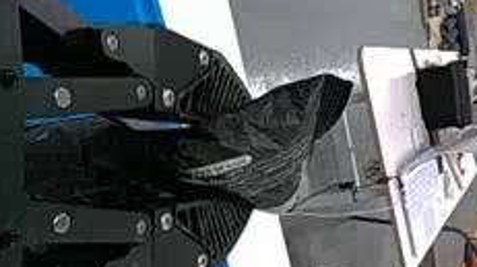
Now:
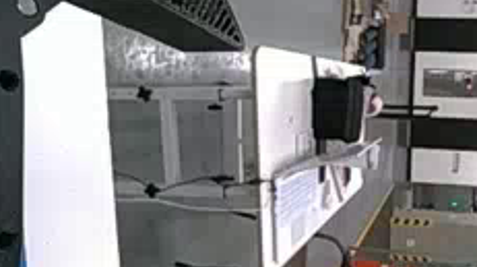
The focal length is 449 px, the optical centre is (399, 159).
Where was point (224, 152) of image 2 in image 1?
[338, 161]
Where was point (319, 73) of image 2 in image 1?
[418, 65]
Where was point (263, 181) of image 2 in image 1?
[390, 178]
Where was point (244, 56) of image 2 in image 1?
[340, 69]
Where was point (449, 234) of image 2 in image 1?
out of view
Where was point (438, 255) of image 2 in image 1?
out of view
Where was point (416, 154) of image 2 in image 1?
out of view
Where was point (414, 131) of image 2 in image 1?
out of view
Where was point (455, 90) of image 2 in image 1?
out of view
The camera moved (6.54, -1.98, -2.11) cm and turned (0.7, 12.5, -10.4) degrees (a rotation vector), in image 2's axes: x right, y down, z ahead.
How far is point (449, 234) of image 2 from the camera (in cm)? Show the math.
Match in image 1: out of view, so can't triangulate
Depth ≈ 825.5 cm
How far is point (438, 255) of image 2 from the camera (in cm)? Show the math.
Match in image 1: out of view, so can't triangulate
Depth ≈ 828.3 cm
